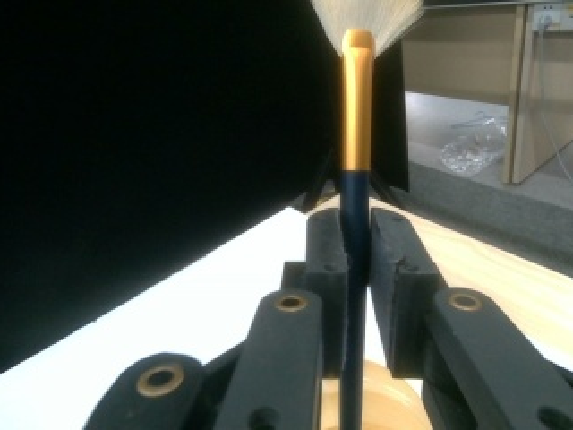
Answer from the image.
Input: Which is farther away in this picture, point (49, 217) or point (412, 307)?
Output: Point (49, 217).
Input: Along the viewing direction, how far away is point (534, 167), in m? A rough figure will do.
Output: 1.42 m.
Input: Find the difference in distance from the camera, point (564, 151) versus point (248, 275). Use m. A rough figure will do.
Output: 1.13 m.
